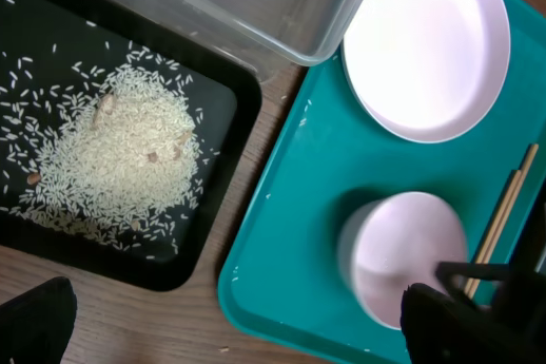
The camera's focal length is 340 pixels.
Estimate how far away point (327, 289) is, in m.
0.344
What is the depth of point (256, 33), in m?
0.206
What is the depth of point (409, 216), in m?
0.325
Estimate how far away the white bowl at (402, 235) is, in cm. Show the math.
Real span ≈ 12.4 cm
Edges: (353, 290), (450, 207)
Span in pixels = √((450 − 353)² + (290 − 207)²) = 128 px
Distance = focal length × real span / span in pixels = 340 × 12.4 / 128 = 32.9 cm
